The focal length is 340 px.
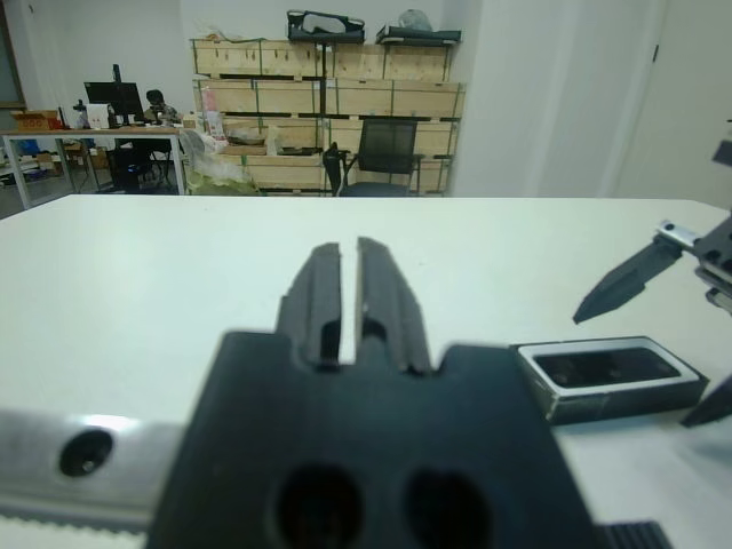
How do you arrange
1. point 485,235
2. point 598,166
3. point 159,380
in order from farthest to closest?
point 598,166 → point 485,235 → point 159,380

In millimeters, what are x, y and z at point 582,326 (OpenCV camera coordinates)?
(196, 42, 279)

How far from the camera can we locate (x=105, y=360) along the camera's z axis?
23.3cm

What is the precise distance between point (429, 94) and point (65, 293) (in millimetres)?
2552

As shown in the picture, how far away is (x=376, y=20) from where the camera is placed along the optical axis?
104.57 inches

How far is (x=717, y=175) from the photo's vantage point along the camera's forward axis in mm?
1627

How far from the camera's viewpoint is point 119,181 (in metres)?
3.172

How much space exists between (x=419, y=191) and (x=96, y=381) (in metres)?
2.538

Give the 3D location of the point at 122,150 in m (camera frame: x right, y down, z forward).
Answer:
(-2.061, -1.164, 3.108)

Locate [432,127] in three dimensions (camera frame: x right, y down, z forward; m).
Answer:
(0.622, -1.063, 2.412)

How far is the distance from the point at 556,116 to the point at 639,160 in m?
0.593

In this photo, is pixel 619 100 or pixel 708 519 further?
pixel 619 100

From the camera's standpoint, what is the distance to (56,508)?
0.144ft

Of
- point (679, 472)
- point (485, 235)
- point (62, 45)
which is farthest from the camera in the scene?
point (62, 45)

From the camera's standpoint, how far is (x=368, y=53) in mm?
2320

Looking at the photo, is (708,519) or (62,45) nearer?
(708,519)

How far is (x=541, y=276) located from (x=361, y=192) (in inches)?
74.67

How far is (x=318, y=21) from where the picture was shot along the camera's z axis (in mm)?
2250

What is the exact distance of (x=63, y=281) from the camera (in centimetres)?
33.9

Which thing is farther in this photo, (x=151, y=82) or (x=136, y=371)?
(x=151, y=82)

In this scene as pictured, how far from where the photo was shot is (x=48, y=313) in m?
0.287

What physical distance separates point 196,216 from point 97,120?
2.902 meters

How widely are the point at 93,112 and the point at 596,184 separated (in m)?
3.784
